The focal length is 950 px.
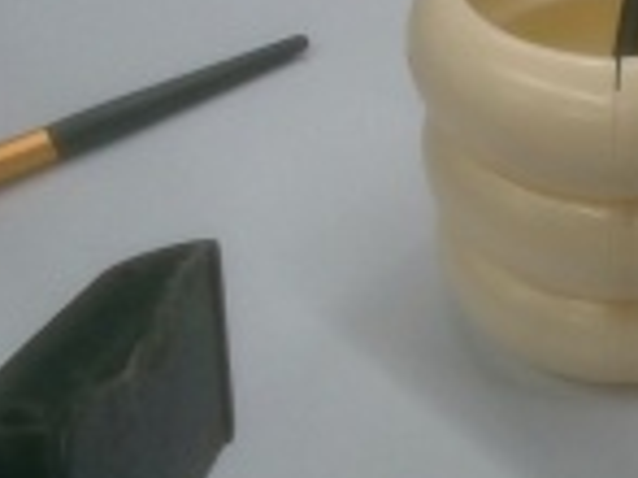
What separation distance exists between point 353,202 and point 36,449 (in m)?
0.252

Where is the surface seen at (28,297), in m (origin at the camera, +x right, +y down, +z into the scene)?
(-0.088, 0.018, 0.310)

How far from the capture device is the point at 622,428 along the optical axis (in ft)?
0.770

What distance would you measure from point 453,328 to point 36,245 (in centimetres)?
14.4

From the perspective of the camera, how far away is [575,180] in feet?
0.639

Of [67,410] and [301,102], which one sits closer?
[67,410]

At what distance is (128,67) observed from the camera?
399 millimetres

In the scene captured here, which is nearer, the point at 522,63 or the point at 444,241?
the point at 522,63

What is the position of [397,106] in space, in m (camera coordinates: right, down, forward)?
(0.030, -0.049, 0.350)

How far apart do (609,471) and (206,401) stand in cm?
16.0

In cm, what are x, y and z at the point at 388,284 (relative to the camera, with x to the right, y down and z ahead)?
(2.2, 1.4, 28.6)

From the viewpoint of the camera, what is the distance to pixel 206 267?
9.7cm

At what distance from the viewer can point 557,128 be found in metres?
0.189

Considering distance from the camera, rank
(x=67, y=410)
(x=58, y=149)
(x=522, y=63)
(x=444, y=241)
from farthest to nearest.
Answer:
(x=58, y=149)
(x=444, y=241)
(x=522, y=63)
(x=67, y=410)

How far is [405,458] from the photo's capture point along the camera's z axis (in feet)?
0.792

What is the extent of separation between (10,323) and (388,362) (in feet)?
0.387

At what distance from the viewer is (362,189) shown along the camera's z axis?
0.320 metres

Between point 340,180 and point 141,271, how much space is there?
23.3 cm

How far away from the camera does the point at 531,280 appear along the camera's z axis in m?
0.227

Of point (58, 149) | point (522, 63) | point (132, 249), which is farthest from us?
point (58, 149)

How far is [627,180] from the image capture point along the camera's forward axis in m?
0.189

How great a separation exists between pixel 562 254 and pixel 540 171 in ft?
0.076

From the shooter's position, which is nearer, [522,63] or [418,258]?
[522,63]
